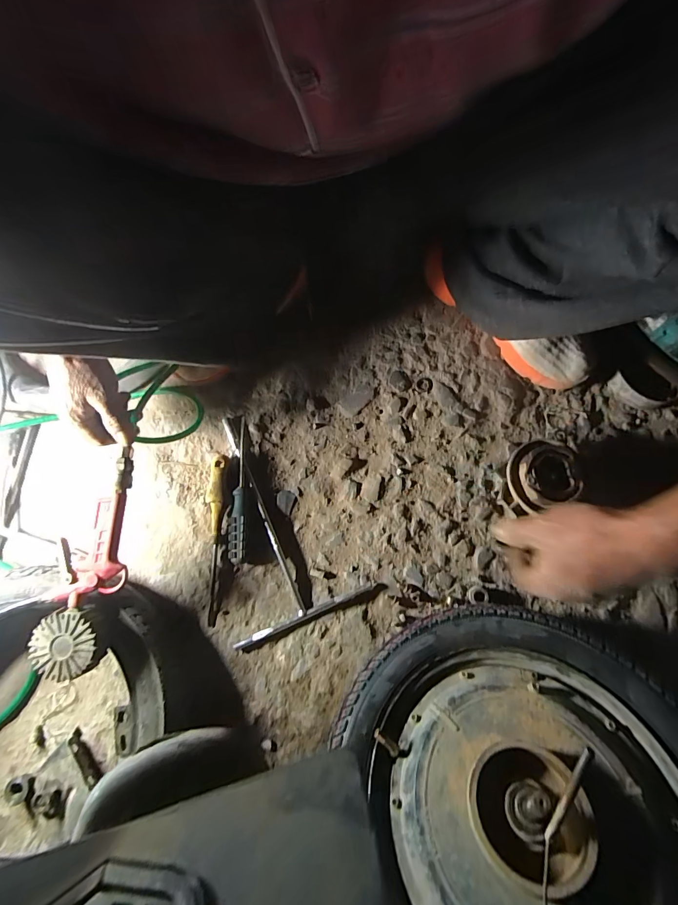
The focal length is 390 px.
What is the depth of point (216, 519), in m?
0.494
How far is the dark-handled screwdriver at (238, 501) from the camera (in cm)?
51.5
